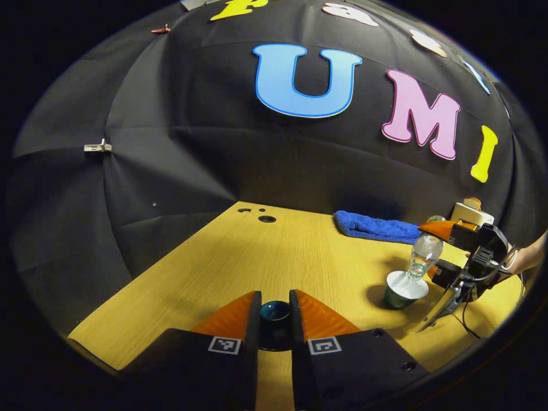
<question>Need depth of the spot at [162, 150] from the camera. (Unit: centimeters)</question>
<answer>53.7 cm</answer>
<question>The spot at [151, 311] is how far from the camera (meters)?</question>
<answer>0.161 m</answer>
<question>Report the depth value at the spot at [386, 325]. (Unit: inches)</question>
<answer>6.8 in</answer>
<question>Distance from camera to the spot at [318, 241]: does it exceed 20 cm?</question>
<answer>yes</answer>
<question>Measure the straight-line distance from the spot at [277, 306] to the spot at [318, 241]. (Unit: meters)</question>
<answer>0.383 m</answer>
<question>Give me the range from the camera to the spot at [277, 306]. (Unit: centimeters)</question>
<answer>11.4 cm</answer>
